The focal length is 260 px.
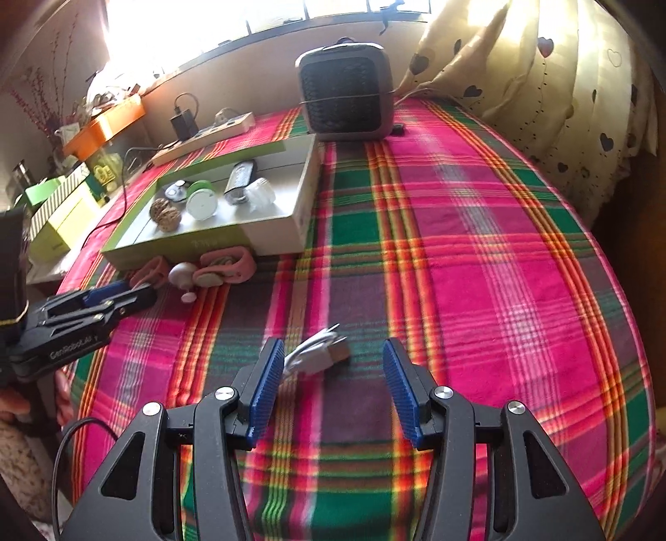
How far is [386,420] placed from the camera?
11.1cm

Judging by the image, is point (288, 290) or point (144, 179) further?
point (144, 179)

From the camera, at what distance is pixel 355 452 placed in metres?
0.103

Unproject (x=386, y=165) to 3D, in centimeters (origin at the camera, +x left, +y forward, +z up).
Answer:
(-5.9, 24.8, 12.0)

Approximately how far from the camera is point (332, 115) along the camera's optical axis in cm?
26.8

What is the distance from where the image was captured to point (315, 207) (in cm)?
22.0

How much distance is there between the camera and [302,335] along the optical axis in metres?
0.148

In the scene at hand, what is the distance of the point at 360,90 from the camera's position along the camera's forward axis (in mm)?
233

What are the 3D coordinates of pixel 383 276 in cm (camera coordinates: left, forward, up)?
(-3.4, 16.4, 0.2)

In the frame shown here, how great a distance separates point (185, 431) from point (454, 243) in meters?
0.189

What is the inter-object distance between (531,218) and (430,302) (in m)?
0.141

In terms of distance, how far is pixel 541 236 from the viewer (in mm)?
160

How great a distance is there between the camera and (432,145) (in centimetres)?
27.1

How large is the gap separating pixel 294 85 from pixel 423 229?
52.7cm

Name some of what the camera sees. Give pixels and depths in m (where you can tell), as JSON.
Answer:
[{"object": "coiled white USB cable", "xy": [316, 354]}, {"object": "grey fan heater", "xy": [347, 96], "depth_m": 0.241}, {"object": "green-and-white open box", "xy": [274, 237], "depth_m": 0.174}]

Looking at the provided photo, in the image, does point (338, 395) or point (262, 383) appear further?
point (338, 395)

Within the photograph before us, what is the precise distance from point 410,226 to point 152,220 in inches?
11.21

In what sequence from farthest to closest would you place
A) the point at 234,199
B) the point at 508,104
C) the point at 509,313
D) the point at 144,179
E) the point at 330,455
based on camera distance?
1. the point at 144,179
2. the point at 508,104
3. the point at 234,199
4. the point at 509,313
5. the point at 330,455
